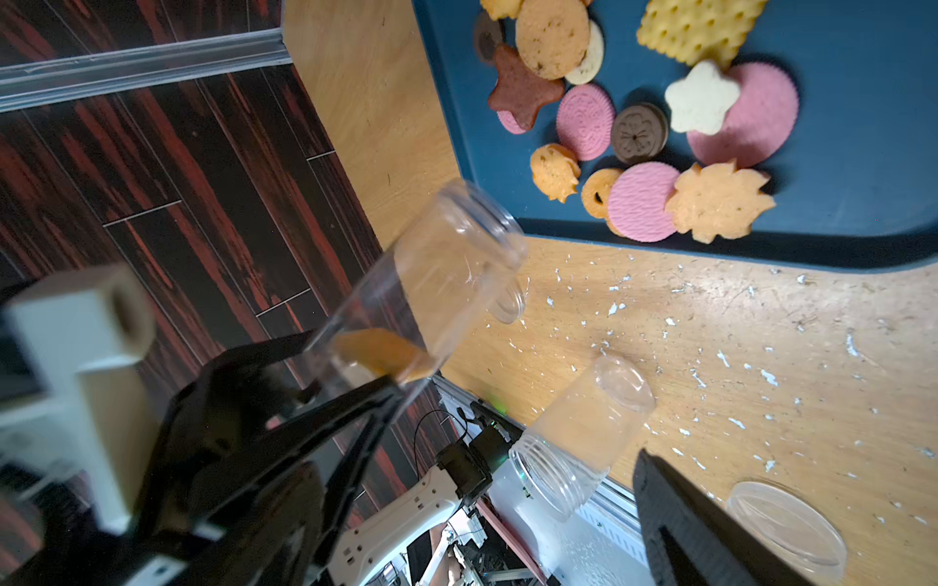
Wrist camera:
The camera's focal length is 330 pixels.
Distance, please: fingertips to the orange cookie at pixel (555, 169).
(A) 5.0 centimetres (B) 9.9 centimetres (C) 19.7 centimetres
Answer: (C)
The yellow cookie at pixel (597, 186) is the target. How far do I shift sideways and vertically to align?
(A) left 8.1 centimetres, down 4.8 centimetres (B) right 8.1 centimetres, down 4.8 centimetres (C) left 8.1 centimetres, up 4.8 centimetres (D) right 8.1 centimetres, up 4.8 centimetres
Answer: (D)
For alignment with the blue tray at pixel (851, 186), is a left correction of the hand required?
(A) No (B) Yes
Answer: (A)
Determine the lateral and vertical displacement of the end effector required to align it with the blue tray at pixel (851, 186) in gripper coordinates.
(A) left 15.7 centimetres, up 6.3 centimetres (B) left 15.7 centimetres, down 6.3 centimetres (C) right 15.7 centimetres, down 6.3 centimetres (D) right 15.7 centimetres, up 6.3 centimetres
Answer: (D)
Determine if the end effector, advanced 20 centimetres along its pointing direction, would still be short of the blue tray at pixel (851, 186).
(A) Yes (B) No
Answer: (B)
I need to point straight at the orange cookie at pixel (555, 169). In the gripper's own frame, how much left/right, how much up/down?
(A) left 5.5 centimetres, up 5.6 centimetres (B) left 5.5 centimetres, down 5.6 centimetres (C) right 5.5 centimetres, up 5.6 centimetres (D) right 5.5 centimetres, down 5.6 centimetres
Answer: (C)
